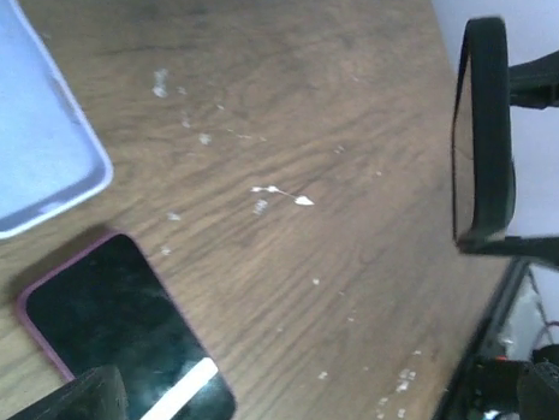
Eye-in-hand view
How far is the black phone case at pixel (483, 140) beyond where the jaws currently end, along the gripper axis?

9.8 centimeters

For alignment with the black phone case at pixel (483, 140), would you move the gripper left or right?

right

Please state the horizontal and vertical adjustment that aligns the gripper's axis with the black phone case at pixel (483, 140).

right 6.1 centimeters / up 2.6 centimeters

